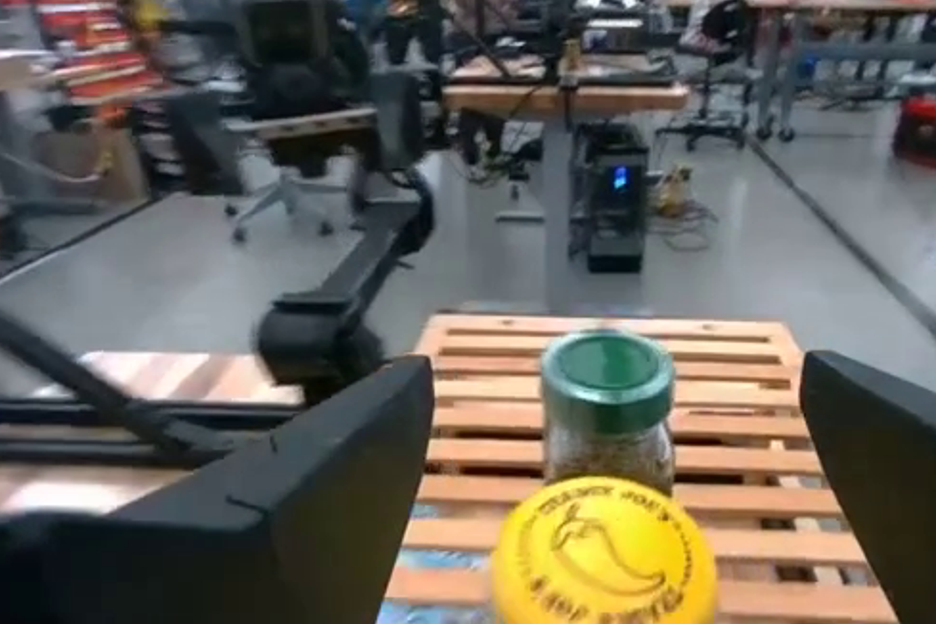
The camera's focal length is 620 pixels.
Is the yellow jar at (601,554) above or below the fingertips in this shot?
below

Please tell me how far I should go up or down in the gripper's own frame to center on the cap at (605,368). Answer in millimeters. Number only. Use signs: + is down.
41

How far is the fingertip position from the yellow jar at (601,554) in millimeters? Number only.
46

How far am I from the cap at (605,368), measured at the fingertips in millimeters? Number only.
92

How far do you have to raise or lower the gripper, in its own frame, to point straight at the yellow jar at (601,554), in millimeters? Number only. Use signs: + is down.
45

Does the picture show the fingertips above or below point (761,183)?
below

